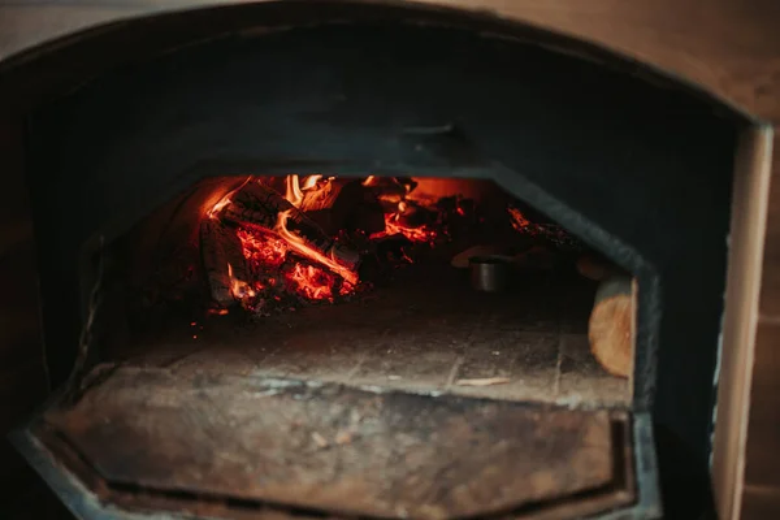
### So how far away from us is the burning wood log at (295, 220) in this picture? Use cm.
140.2

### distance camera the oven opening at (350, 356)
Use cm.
117.4

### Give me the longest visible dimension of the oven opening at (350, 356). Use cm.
59.2

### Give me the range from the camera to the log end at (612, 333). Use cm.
109.9

